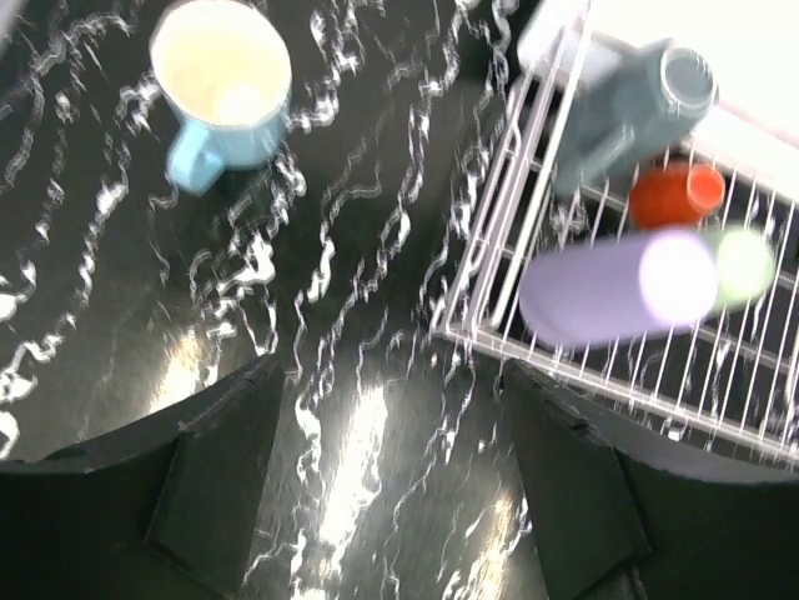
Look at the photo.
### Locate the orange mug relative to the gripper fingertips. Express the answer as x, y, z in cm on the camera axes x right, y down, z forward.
(23.4, -11.2, 25.5)

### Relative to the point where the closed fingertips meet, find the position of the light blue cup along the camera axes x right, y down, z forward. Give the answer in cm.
(-13.0, -19.8, 19.8)

